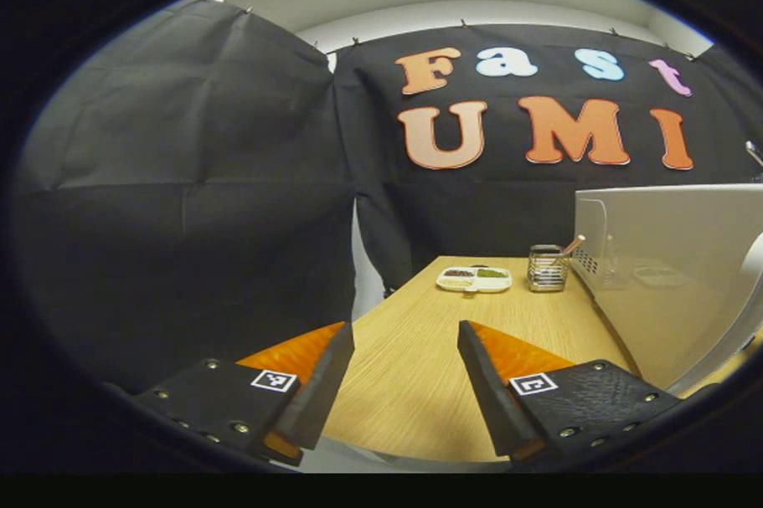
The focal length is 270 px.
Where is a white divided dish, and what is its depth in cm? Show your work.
Pixel: (474, 279)
Edge pixels: (436, 279), (512, 279)
Size in the image = 512 - 436 = 76 px
True size ≈ 17.8 cm
Depth = focal length × true size / size in the image = 270 × 17.8 / 76 = 63.2 cm
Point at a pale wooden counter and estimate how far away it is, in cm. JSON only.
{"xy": [418, 368], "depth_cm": 28.6}
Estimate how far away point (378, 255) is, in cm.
112.4
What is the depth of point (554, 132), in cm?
76.1
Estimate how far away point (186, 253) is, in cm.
47.6
